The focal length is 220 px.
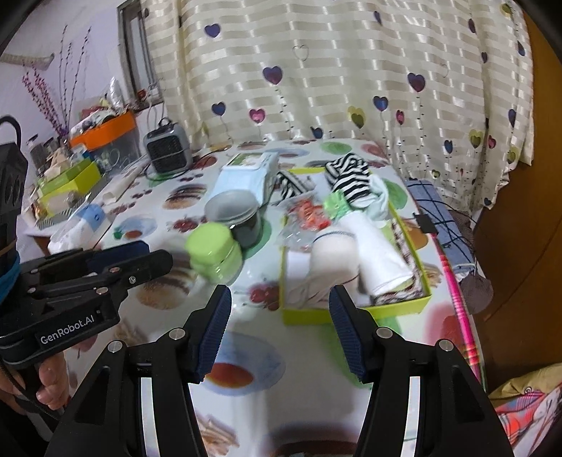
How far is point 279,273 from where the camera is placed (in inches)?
10.25

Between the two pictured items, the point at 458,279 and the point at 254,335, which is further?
the point at 458,279

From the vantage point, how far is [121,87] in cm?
57.8

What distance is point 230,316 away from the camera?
221mm

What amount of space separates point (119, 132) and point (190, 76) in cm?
34.5

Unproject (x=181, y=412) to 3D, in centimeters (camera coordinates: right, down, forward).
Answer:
(-2.7, 5.0, 4.0)

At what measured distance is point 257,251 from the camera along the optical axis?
0.292 m

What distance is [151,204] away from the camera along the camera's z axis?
42.8cm

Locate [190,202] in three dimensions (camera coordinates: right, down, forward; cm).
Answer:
(-17.8, -5.2, 41.0)

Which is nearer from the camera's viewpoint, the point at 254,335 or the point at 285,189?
the point at 254,335

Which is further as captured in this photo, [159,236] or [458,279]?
[458,279]

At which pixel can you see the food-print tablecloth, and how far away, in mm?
[244,371], 172 mm

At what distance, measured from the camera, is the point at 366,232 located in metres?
0.217

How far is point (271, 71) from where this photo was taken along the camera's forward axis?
0.559 m

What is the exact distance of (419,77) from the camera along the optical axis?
46.4cm

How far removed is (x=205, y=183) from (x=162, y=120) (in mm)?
245

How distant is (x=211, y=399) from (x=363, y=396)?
0.444 feet

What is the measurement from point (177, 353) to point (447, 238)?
26.84 inches
